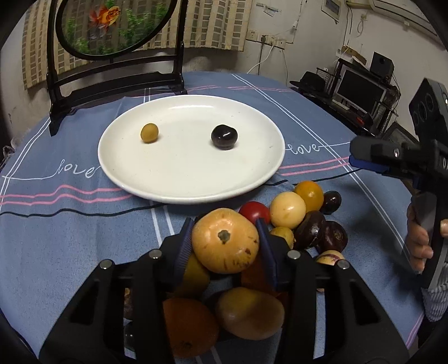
Give an estimate of the distance between the large yellow-orange fruit at (225, 240) and the small olive-yellow fruit at (149, 133). Use centimeters.
19.0
Would you say the small olive-yellow fruit at (149, 133) is behind the white plate at (193, 182), depth-wise, from the camera's view?
Yes
How far off is the large yellow-orange fruit at (225, 240) from whoever took this picture in centimeters?
9.5
Taking 50 centimetres as the threshold, is the glossy dark purple fruit at (224, 136) beyond it from the camera?
No
Straight-line distance, the white plate at (193, 182) to the glossy dark purple fruit at (224, 136) in centimeters?
7.6
the surface at (227, 63) vs the surface at (168, 168), which is further away
surface at (227, 63)
